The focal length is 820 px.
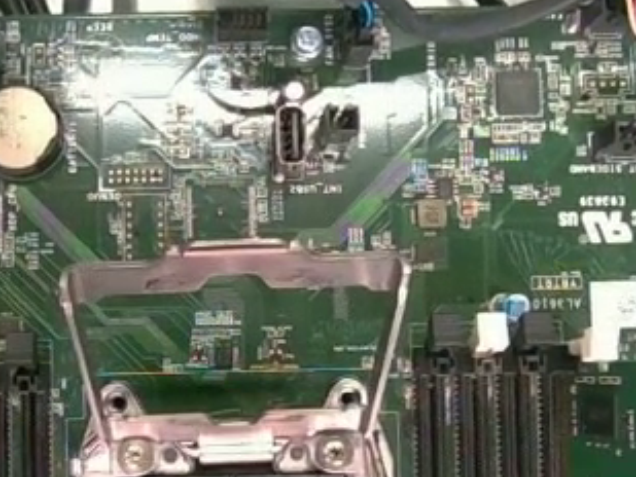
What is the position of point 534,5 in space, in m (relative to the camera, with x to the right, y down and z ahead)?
(0.050, -0.055, 0.210)

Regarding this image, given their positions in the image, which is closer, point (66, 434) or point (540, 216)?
point (66, 434)

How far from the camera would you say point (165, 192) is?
0.653 feet

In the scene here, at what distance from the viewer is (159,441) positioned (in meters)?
0.185

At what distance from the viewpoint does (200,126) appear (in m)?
0.203

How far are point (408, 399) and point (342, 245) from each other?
0.040 metres

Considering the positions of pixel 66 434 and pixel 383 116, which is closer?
pixel 66 434

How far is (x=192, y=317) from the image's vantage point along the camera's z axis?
0.639 feet

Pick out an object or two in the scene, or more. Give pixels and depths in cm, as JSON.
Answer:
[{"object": "green motherboard", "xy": [167, 163], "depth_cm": 20.0}, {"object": "cpu cover", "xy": [227, 270], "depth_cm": 19.2}]

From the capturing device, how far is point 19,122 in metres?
0.190

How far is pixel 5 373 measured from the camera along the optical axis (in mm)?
182

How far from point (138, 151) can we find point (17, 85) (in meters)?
0.034

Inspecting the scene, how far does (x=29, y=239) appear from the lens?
0.631ft

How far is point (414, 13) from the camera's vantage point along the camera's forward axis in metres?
0.193

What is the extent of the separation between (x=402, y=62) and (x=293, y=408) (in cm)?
8.9

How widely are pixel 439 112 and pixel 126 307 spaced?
91 mm

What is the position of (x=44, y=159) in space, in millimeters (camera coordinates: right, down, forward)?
(-65, -19, 190)
